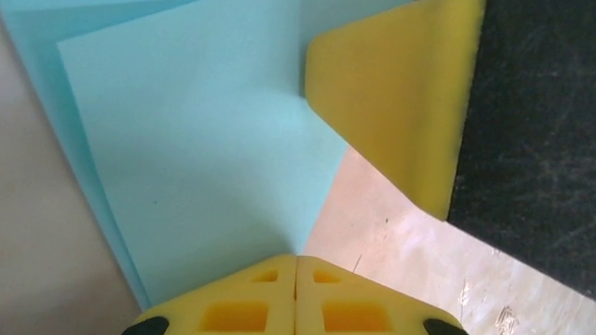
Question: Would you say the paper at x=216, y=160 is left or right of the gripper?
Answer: left

